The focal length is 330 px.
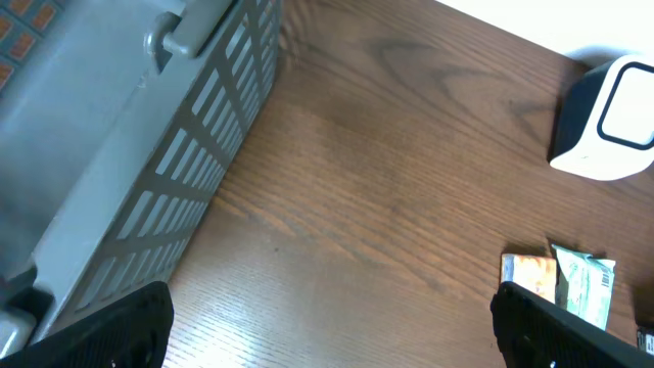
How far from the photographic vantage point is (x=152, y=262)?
248 mm

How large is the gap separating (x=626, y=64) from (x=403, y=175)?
0.26m

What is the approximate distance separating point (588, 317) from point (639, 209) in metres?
0.18

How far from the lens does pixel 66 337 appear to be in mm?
66

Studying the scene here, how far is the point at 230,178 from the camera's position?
1.210ft

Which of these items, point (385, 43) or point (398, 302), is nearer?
point (398, 302)

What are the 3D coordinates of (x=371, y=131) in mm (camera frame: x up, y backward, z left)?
(64, -396, -51)

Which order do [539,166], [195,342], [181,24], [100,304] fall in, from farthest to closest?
[539,166], [195,342], [100,304], [181,24]

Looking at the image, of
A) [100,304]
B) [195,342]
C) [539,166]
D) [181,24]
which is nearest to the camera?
[181,24]

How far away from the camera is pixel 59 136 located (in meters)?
0.35

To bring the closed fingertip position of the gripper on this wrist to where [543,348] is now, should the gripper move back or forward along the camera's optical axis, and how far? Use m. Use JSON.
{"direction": "back", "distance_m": 0.025}

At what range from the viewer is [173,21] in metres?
0.16

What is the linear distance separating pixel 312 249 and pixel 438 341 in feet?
0.59

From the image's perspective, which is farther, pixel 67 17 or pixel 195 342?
pixel 67 17

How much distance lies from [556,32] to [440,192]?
25.4 centimetres

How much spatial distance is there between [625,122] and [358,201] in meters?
0.30

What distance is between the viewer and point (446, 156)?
1.324ft

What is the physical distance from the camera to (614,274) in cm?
41.3

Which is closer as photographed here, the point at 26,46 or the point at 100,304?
the point at 100,304

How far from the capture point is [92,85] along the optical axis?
0.37 metres

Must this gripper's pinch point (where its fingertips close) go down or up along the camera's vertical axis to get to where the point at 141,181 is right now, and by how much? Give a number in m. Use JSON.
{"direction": "up", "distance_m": 0.035}

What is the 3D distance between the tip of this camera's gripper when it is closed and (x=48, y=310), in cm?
12.9

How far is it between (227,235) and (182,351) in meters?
0.13

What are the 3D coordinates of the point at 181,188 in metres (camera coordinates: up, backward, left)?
(-0.003, -0.228, 0.102)

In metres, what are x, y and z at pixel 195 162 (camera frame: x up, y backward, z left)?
(0.016, -0.232, 0.093)

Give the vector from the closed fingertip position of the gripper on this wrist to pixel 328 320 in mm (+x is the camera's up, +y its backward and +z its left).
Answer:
(-115, -267, 0)

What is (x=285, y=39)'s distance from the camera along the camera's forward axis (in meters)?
0.40
